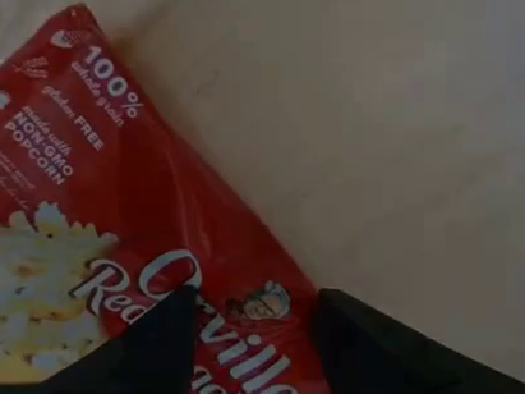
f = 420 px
What move in the plane at right angles to the fingers makes the tool tip face the red popcorn bag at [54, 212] head-on?
[1] 48 mm left, 28 mm up [2] 48 mm left, 28 mm down [3] 48 mm right, 28 mm down [4] 48 mm right, 28 mm up
1
What distance is the red popcorn bag from the camera at?
[1] 11 mm [2] 46 mm [3] 22 mm [4] 94 mm
4
